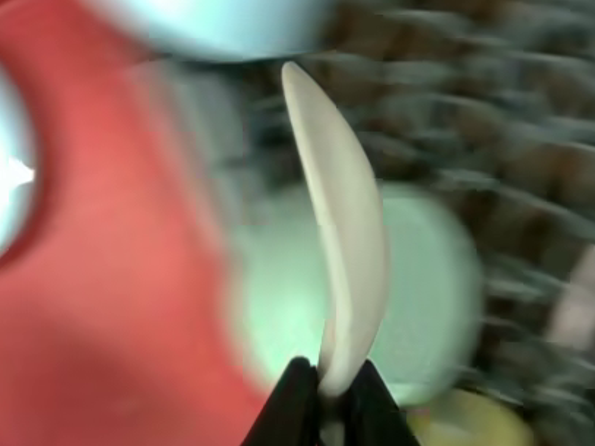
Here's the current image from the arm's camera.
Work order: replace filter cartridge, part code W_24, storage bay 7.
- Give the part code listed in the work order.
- W_24
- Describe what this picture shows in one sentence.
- A dark gripper at the bottom edge holds a long, curved, cream-coloured object in front of a blurry background with a red surface, a pale green round shape and a mottled brown and grey area.
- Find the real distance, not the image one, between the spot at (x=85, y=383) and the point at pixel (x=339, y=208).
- about 35.4cm
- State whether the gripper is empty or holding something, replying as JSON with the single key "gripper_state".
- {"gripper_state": "holding something"}
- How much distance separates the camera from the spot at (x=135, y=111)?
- about 33.2cm
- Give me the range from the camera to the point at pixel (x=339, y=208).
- about 9.2cm
